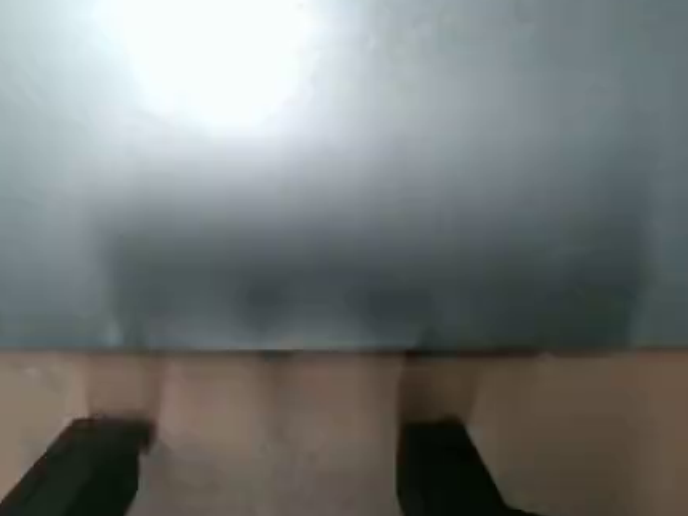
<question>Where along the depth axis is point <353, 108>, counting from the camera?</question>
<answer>0.136 m</answer>
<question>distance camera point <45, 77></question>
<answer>0.134 m</answer>
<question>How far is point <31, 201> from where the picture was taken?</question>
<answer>0.142 m</answer>
